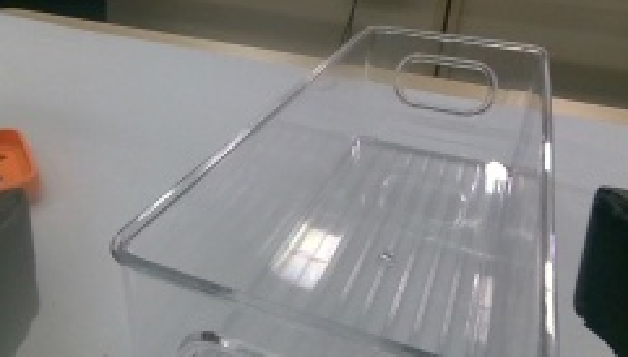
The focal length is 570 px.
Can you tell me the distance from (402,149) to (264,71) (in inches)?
6.49

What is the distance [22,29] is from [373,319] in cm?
49.3

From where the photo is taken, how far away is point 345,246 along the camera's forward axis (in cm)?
26.4

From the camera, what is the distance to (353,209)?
0.292 m

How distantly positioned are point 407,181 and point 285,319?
21.3 centimetres

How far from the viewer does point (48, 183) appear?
294 millimetres

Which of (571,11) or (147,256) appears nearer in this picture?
(147,256)

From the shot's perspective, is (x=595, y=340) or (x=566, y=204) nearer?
(x=595, y=340)

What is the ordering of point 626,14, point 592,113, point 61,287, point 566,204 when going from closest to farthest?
point 61,287 < point 566,204 < point 592,113 < point 626,14

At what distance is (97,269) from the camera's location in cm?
23.6

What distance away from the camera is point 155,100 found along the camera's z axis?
1.326 feet

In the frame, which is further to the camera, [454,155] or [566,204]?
[454,155]

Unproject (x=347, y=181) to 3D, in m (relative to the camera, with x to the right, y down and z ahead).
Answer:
(0.018, 0.001, 0.317)

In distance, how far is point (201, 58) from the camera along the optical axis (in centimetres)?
49.0

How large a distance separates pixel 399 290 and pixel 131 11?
1.719 m

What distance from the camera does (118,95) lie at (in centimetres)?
40.6

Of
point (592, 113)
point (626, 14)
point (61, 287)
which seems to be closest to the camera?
point (61, 287)

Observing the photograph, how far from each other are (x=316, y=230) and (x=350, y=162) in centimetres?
7.4

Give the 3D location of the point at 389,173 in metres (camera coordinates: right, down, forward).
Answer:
(0.042, -0.003, 0.328)

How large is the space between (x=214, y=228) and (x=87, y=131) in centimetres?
21.0

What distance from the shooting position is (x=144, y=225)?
0.138m

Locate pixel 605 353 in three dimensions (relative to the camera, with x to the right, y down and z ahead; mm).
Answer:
(106, 64, 220)

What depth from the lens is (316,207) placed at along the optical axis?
0.953 feet
